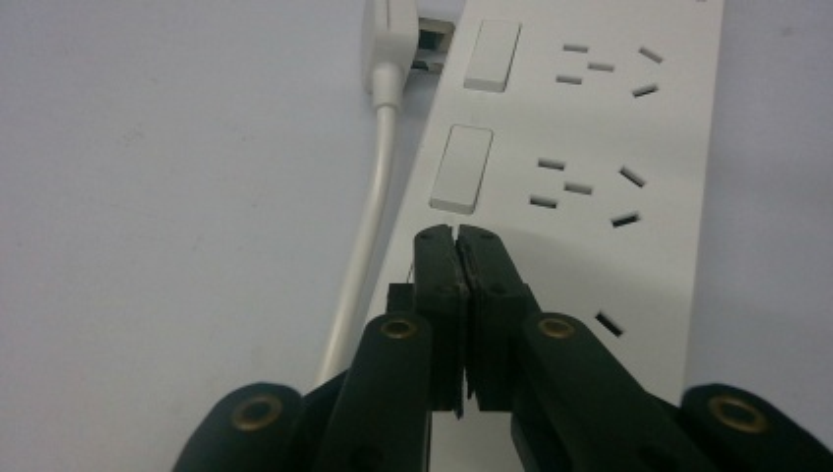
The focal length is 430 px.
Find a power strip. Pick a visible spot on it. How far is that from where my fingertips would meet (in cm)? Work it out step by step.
Where the fingertips would meet: pixel (449, 260), depth ≈ 11.2 cm
Power strip: pixel (558, 162), depth ≈ 12.9 cm
Ahead = object depth - fingertip depth = 12.9 - 11.2 = 1.7 cm
Right of the fingertips ≈ 3.5 cm
Down from the fingertips ≈ -2.9 cm
Distance = √(ahead² + right² + down²) = √(1.7² + 3.5² + (-2.9)²) = 4.9 cm
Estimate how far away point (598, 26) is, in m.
0.141
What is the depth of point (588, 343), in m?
0.065
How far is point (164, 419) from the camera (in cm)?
15.2
